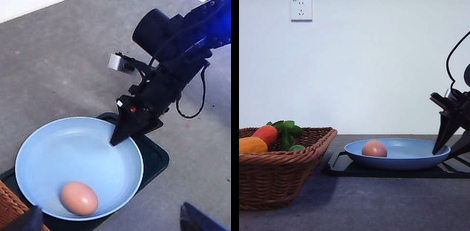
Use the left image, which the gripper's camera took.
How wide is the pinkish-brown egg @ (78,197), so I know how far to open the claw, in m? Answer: 0.062 m
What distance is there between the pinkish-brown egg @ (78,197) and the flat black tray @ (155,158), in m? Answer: 0.173 m
